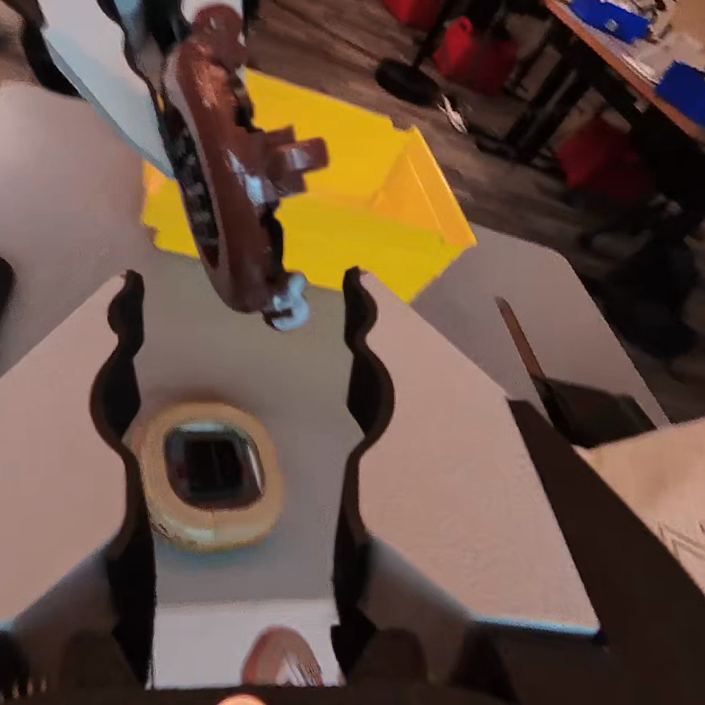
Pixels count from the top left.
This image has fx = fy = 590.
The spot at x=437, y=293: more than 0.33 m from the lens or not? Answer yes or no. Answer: Yes.
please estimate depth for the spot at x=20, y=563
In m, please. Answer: 0.064 m.
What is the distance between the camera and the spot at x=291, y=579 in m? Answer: 0.371 m.
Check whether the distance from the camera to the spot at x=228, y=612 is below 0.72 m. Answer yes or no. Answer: Yes.
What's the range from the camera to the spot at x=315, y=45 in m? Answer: 3.269 m.
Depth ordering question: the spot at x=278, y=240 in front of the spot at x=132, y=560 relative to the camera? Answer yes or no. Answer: No.
